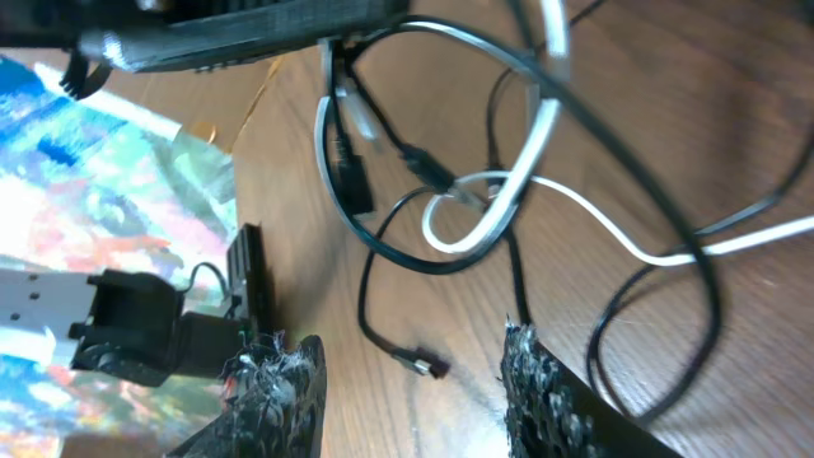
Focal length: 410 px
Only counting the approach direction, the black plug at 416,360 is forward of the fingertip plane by 13 centimetres.
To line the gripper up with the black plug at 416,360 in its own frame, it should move 1 centimetre right and 12 centimetres down.
